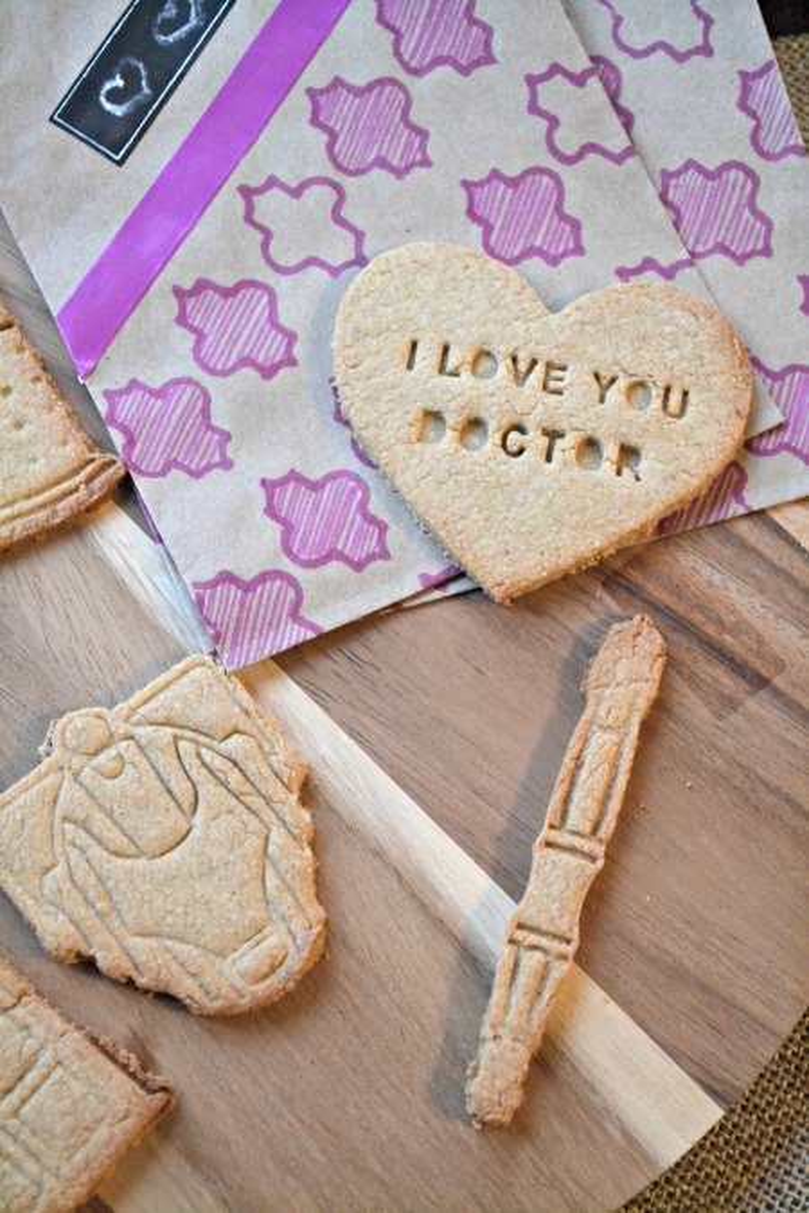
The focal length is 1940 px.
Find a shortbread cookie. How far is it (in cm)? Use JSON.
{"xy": [563, 867], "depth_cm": 36.9}
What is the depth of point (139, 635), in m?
0.38
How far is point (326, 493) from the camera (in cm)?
38.5
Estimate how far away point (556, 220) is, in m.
0.39
